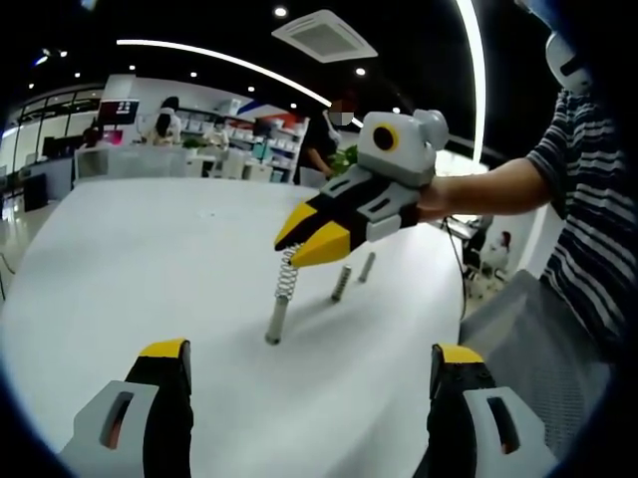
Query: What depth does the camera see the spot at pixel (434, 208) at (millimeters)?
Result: 214 mm
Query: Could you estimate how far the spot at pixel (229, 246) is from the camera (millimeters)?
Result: 380 mm
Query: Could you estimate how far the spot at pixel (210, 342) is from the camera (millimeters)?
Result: 178 mm
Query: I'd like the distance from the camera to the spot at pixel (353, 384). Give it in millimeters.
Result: 177 mm
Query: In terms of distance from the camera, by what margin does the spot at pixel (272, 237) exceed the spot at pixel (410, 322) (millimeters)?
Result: 179 mm
